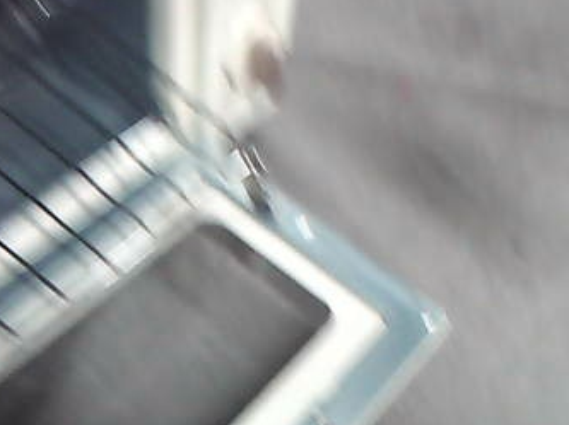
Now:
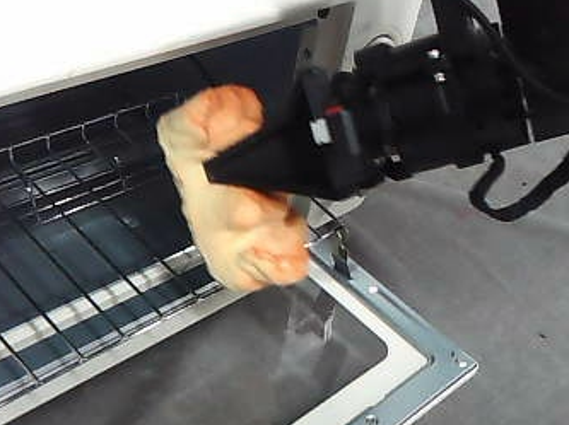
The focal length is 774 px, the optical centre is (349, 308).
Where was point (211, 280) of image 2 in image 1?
[88, 249]
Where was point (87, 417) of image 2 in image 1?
out of view
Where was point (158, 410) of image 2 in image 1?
out of view
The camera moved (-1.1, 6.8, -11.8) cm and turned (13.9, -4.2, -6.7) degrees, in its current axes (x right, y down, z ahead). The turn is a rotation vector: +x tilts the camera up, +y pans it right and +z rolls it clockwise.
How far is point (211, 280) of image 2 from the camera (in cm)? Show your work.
In image 1: (88, 249)
Lens distortion: small
With the camera's turn undone = (88, 249) rotated by (-13.9, 4.2, 6.7) degrees = (146, 410)
Shift in y = 410 - 280 = 130 px
Pixels from centre = 410 - 308 = 102 px
Depth = (focal length * move down - pixels from centre * move ahead) / shift = (774 * 6.8 - 102 * (-11.8)) / 130 = (5263.2 - (-1203.6)) / 130 = 6466.8 / 130 = 49.7 cm
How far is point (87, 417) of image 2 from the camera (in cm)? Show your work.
In image 1: out of view, so can't triangulate
Depth: about 43.8 cm
